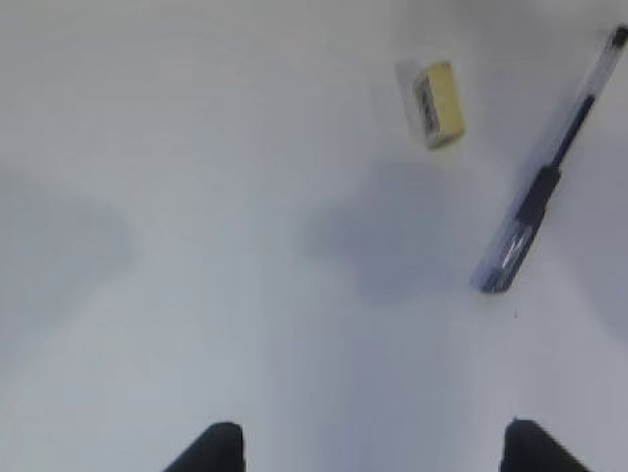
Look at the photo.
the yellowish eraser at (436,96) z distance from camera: 292 mm.
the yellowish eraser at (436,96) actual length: 35 mm.
